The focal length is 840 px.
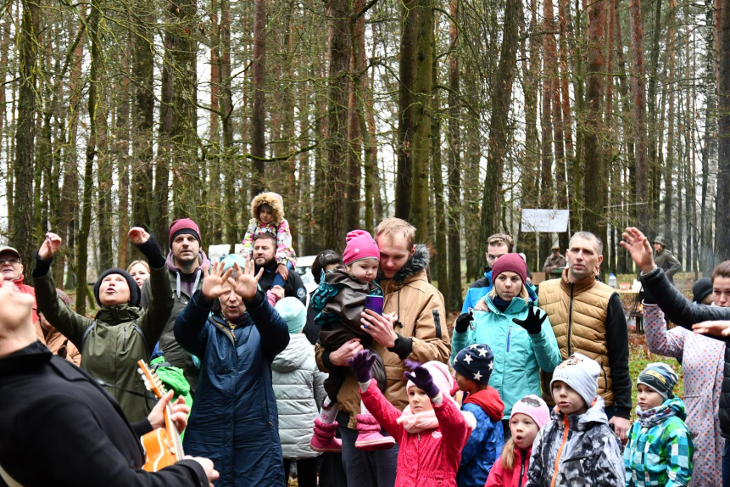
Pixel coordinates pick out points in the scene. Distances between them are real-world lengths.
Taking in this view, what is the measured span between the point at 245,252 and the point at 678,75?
34.3m

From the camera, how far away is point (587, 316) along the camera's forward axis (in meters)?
5.71

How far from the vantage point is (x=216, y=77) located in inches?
905

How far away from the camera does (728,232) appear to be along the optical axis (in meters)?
16.6

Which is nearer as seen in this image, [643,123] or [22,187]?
[22,187]

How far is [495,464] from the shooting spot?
16.4 ft

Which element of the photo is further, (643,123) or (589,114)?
(643,123)

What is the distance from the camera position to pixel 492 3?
34.5 ft

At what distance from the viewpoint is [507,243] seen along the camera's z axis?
800 centimetres

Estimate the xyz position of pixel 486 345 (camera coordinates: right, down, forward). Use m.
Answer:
(0.78, 0.65, 5.37)

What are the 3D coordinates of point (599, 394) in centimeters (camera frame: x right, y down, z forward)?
(154, 99, 551)

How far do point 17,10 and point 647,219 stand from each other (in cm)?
1412

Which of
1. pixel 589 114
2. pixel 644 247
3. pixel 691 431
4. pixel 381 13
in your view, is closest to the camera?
pixel 644 247

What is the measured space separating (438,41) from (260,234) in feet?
45.8

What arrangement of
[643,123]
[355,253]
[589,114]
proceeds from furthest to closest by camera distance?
1. [643,123]
2. [589,114]
3. [355,253]

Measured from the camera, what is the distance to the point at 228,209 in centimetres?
1901

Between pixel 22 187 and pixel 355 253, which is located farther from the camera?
pixel 22 187

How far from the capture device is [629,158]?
28.8 meters

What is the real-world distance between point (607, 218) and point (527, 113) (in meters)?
3.05

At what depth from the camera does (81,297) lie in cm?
1902

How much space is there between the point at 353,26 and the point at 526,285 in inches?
284

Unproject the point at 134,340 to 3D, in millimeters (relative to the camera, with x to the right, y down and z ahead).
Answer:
(-1428, 601, 5157)

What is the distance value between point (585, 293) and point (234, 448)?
2623 millimetres
